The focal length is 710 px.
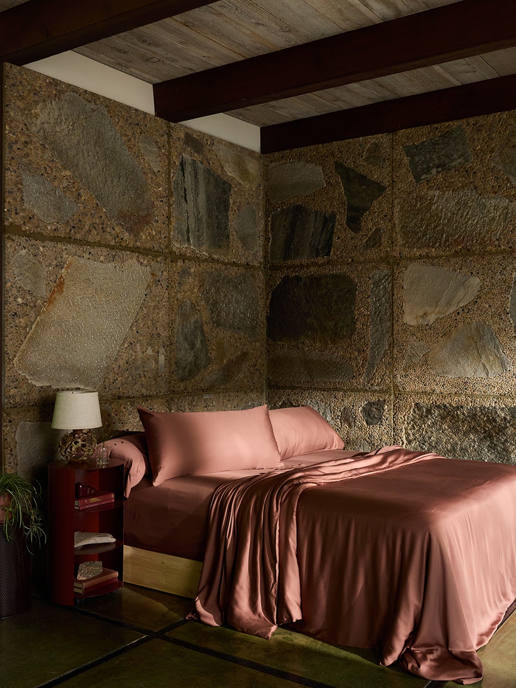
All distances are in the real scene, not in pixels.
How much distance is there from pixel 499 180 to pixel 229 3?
6.87 feet

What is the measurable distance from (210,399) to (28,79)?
243cm

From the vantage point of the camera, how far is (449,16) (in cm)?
367

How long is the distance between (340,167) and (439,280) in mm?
1186

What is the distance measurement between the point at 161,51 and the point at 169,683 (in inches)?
135

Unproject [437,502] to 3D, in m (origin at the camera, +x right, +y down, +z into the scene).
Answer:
(0.80, 0.71, 3.12)

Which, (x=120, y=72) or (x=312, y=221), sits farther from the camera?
(x=312, y=221)

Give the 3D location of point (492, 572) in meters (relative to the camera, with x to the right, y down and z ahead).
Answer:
(1.09, 1.06, 3.21)

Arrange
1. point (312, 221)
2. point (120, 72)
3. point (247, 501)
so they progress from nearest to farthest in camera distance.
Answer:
point (247, 501), point (120, 72), point (312, 221)

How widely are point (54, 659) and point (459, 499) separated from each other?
6.18 ft

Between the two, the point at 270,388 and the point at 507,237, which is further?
the point at 270,388

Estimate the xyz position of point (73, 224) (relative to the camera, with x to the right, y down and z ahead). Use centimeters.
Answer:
(-108, -70, 429)

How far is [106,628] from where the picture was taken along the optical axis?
3.27 m

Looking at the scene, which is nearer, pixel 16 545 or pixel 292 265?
pixel 16 545

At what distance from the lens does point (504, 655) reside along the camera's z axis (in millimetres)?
2919

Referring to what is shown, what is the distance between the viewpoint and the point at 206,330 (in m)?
5.26

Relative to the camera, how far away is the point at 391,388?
16.8ft

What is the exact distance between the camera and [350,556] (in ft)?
9.92

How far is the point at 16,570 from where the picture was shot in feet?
11.2

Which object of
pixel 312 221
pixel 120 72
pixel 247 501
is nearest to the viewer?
pixel 247 501

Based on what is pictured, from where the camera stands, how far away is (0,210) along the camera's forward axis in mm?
3923

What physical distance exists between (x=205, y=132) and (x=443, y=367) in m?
2.41

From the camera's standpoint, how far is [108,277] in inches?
177
